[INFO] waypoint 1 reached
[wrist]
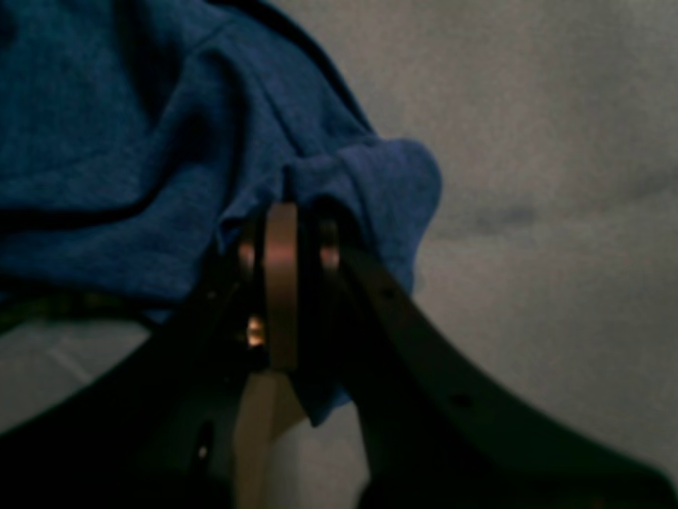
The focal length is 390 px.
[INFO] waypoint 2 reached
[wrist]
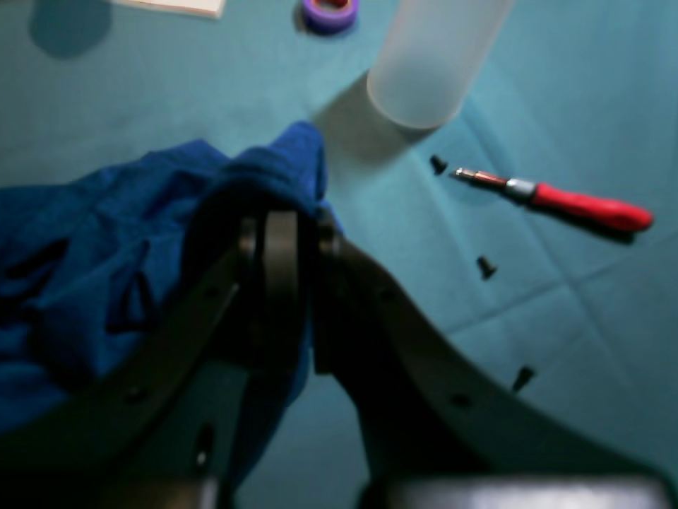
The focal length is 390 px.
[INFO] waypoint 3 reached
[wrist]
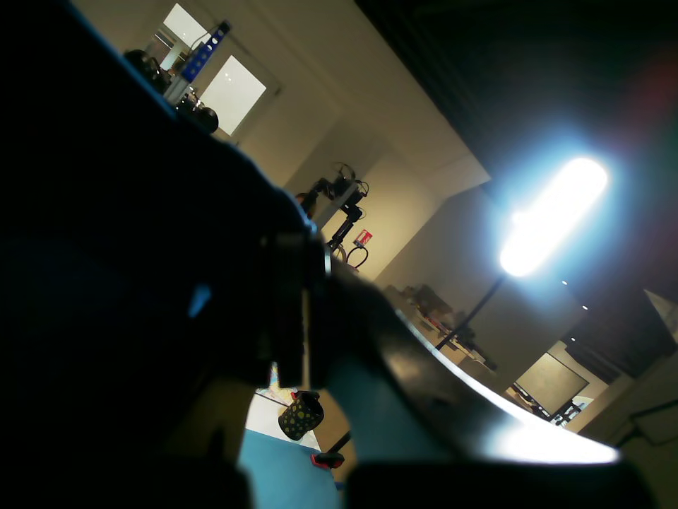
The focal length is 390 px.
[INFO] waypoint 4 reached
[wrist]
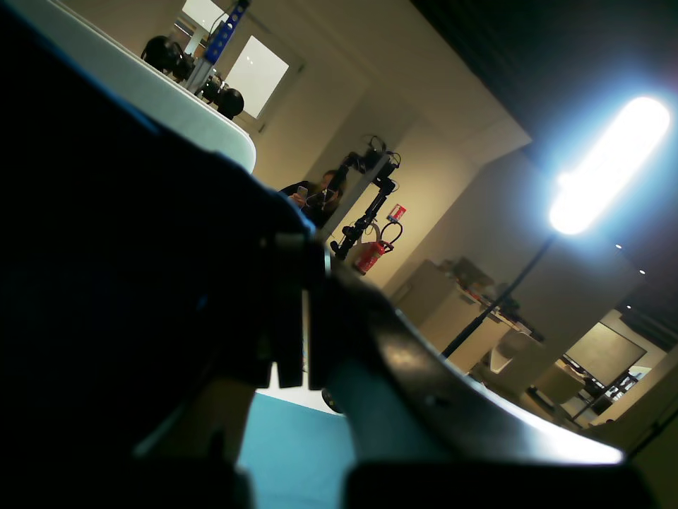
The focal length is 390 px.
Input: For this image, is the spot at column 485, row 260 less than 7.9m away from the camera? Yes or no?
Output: yes
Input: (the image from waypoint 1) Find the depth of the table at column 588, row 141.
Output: That's 0.147m.
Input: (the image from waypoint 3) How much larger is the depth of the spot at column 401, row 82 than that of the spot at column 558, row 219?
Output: Roughly 2.398m farther from the camera.
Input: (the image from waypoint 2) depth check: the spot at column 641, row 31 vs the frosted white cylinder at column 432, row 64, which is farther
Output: The spot at column 641, row 31 is the more distant one.
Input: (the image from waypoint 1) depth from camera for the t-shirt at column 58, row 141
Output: Roughly 0.125m from the viewpoint.
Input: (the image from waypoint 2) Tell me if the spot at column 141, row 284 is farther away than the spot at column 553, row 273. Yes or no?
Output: no
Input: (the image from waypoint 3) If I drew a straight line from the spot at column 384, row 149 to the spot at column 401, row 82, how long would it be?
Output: Close to 0.543m.
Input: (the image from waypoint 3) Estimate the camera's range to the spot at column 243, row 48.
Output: Roughly 2.836m.
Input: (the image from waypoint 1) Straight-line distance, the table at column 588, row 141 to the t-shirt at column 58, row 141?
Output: About 0.187m apart.
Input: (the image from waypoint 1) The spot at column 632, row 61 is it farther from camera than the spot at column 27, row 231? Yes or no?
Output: yes
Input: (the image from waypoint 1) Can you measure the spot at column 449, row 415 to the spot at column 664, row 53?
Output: 0.166m or so.
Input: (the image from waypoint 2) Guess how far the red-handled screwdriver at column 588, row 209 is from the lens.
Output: 0.308m.
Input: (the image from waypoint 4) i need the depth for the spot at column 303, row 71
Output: It's roughly 2.904m from the lens.
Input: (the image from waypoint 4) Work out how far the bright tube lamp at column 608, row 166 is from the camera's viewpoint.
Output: The bright tube lamp at column 608, row 166 sits about 0.772m away.
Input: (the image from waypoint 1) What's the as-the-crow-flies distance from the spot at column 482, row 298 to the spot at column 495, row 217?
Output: Roughly 0.029m in a straight line.
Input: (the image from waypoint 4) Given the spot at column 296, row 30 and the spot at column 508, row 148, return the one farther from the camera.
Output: The spot at column 508, row 148 is the farther one.
